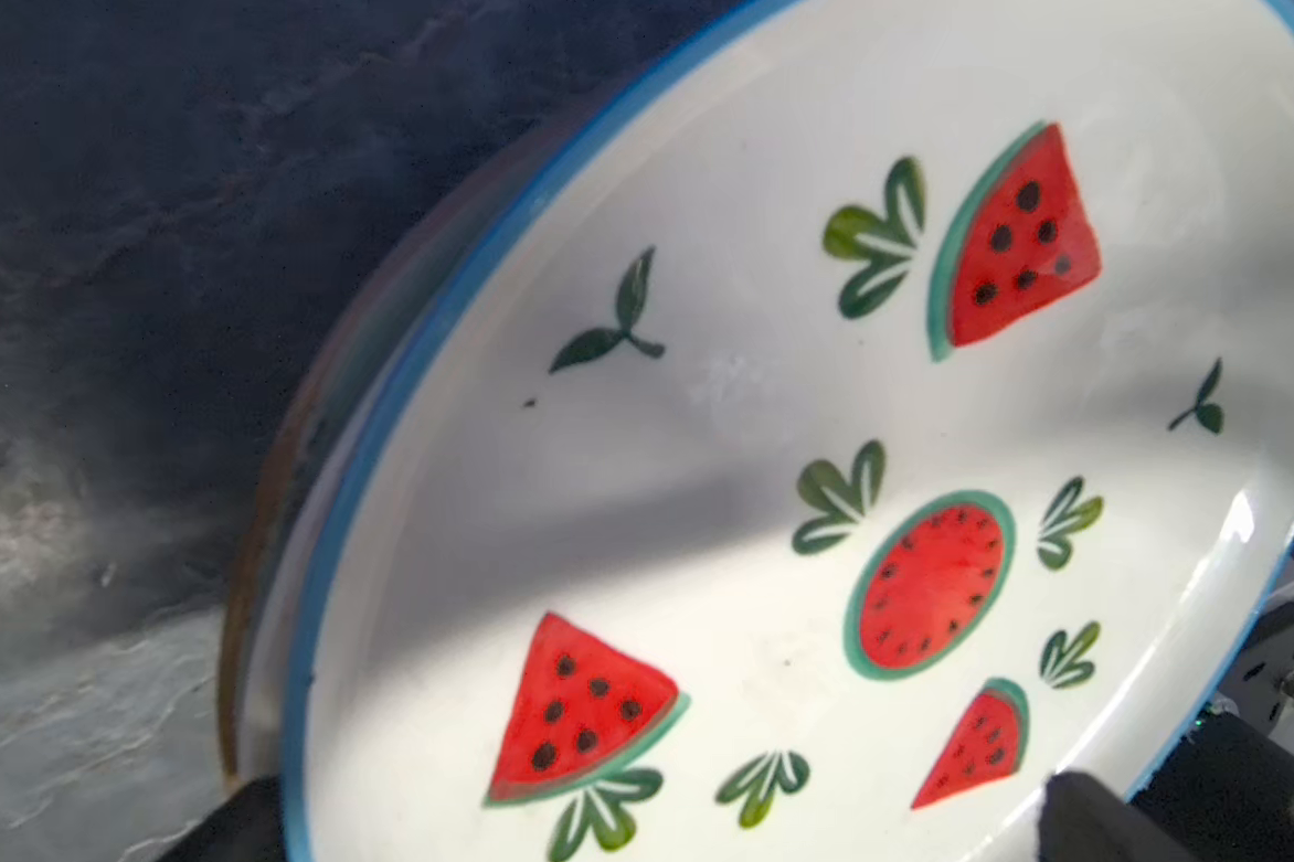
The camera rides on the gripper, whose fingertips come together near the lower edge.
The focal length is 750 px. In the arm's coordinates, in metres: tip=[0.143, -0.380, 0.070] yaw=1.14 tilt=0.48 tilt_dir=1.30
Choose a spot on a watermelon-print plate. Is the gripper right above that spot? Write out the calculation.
Watermelon-print plate: at (828, 472)
Spot straight below the gripper: (570, 695)
Offset right in the image ~ 0.047 m
Offset up in the image ~ 0.025 m
Image right, in the arm's axes = (cos(yaw), sin(yaw)) = (cos(1.14), sin(1.14)) = (0.418, 0.909)
Image up, in the arm's axes = (-sin(yaw), cos(yaw)) = (-0.909, 0.418)
Move = offset right * image right + offset up * image up = 0.047 * (0.418, 0.909) + 0.025 * (-0.909, 0.418) = (-0.003, 0.053) m
New position = tip + move = (0.143, -0.380) + (-0.003, 0.053) = (0.140, -0.327) m
Distance to move = sqrt((-0.003)**2 + 0.053**2) = 0.053 m
Lined up (within 0.02 m)? 0.053 >= 0.02, so no
